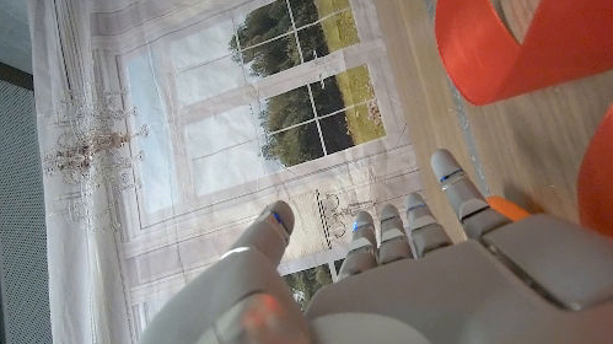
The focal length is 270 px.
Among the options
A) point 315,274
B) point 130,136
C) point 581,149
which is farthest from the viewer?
point 130,136

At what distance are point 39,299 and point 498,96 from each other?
5.536 feet

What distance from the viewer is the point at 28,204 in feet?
4.231

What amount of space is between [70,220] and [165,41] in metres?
0.434

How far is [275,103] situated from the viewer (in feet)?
1.968

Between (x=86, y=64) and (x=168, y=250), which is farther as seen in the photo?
(x=86, y=64)

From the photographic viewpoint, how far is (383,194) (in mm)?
518

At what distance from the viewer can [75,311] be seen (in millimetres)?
619

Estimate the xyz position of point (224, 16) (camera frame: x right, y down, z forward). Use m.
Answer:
(-0.181, -0.320, 0.669)

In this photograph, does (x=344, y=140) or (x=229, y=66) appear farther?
(x=229, y=66)

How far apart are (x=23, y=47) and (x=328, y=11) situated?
4.745 ft

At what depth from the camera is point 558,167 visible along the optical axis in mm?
145

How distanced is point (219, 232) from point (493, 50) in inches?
21.06

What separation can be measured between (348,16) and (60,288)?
32.45 inches

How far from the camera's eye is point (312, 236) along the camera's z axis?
0.529 metres

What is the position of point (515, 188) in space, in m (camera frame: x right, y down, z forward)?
(0.159, 0.011, 0.193)

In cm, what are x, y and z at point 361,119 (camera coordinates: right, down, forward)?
(11.4, -9.5, 55.3)

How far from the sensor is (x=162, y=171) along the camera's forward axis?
2.081 feet

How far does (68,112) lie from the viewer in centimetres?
72.4

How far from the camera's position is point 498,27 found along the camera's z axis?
6.50 inches

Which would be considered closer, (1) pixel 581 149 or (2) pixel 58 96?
(1) pixel 581 149

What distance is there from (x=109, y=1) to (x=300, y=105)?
0.561 m

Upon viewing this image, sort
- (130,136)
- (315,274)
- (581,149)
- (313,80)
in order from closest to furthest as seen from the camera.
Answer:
(581,149) < (315,274) < (313,80) < (130,136)
